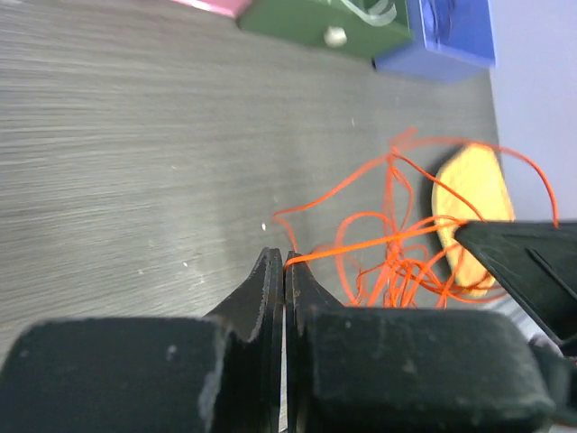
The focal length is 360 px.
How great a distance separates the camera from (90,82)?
253 millimetres

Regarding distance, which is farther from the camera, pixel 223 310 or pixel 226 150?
pixel 226 150

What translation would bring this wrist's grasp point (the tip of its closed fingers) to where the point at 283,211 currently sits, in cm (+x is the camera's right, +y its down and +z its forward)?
(-0.2, -2.5, 19.5)

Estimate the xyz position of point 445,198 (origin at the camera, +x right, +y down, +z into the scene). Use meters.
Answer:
(0.212, -0.028, 0.479)

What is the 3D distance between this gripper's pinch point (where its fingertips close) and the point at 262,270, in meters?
0.031

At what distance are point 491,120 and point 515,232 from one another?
0.513 metres

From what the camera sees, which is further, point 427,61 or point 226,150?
point 427,61

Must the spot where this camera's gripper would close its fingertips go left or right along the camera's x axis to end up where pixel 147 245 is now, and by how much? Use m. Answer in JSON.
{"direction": "left", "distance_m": 0.105}

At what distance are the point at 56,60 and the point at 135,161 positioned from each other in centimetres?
8.4

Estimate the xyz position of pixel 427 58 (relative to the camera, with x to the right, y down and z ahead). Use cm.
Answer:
(16.4, -19.0, 41.6)

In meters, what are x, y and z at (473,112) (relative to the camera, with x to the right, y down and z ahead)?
(0.305, -0.175, 0.580)

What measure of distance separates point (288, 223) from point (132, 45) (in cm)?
19.8

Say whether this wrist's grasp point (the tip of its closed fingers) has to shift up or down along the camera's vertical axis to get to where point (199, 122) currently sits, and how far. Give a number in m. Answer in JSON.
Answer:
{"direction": "up", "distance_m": 0.100}

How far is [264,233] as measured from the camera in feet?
1.082

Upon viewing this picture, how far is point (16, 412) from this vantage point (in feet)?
0.095

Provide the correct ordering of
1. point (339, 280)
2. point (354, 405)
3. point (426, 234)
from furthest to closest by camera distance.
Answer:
point (426, 234)
point (339, 280)
point (354, 405)

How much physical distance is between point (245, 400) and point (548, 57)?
760 millimetres

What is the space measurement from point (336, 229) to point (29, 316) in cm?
27.4

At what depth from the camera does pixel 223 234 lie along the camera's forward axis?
305 mm

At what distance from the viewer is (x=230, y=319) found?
0.259 feet

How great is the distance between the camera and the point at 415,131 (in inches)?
18.84

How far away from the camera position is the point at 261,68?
341mm

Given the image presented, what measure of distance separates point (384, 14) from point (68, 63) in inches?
13.17

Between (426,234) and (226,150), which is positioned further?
(426,234)

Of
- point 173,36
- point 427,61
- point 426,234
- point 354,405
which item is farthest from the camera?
point 426,234

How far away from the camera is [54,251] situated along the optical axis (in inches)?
9.20

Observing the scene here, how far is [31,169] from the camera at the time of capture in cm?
22.9
